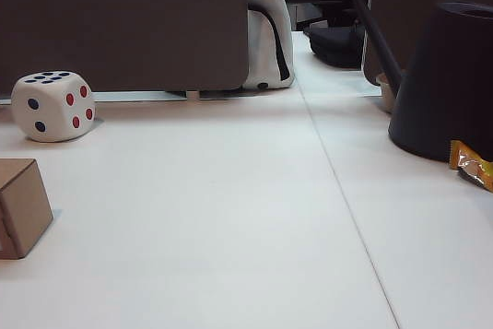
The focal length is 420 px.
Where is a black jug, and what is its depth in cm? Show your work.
Position in the image: (456, 75)
Endpoints: (418, 155), (453, 2)
Span in pixels = sqrt((453 - 418)**2 + (155 - 2)**2) = 157 px
Real span ~ 18.4 cm
Distance from the camera = focal length * real span / span in pixels = 420 * 18.4 / 157 = 49.2 cm
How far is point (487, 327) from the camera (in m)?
0.294
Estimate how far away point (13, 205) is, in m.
0.352
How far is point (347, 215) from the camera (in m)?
0.422
